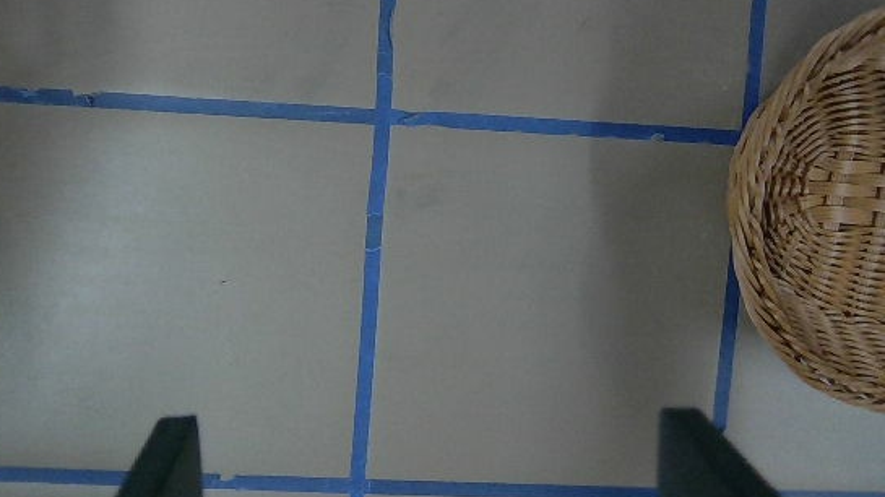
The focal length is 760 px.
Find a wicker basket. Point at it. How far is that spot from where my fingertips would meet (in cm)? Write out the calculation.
Where the fingertips would meet: pixel (424, 429), depth ≈ 16.0 cm
Wicker basket: pixel (807, 169), depth ≈ 47.6 cm
Ahead = object depth - fingertip depth = 47.6 - 16.0 = 31.6 cm
Right of the fingertips ≈ 26.6 cm
Down from the fingertips ≈ -5.0 cm
Straight-line distance = √(ahead² + right² + down²) = √(31.6² + 26.6² + (-5.0)²) = 41.6 cm
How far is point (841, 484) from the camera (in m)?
0.51
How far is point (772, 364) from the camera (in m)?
0.50
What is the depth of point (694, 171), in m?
0.49
